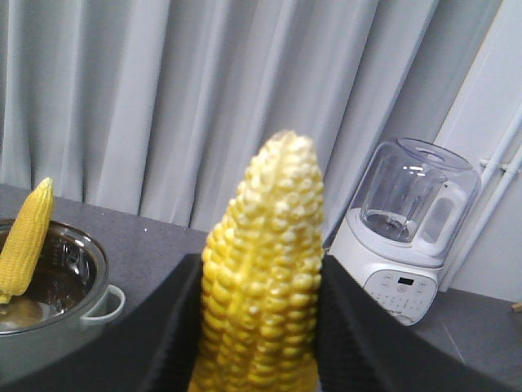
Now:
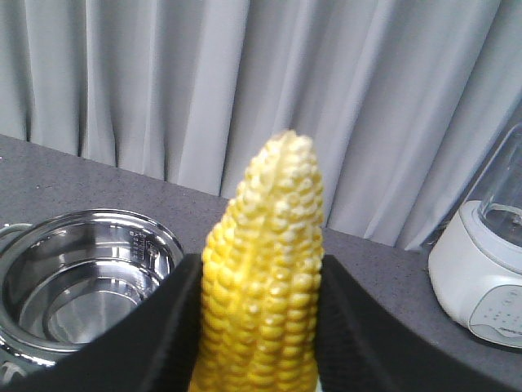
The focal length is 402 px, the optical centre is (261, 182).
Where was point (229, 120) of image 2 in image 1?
[147, 142]
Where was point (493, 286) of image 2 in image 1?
[372, 272]
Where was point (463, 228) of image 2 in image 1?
[349, 230]
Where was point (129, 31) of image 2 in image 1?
[50, 60]
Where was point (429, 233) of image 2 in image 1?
[326, 239]
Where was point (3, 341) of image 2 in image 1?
out of view
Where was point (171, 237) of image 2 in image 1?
[94, 242]
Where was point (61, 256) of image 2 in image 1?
out of view
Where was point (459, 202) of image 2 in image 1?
[345, 210]
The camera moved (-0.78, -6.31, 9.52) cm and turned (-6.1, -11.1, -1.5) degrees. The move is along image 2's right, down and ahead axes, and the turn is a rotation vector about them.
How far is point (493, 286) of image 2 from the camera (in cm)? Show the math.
In image 1: (372, 272)
Lens distortion: small
Corrected for the turn = (372, 272) rotated by (6.1, 11.1, 1.5) degrees = (457, 237)
Shift in y = 237 − 286 = -49 px
Pixels from centre = 237 − 182 = 55 px
Depth = (focal length × move down − pixels from centre × move ahead) / shift = (402 × (-6.31) − 55 × 9.52) / (-49) = (-2536.62 − 523.6) / (-49) = -3060.22 / (-49) = 62.5 cm
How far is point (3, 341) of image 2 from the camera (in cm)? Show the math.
In image 1: out of view, so can't triangulate
Depth ≈ 43.2 cm
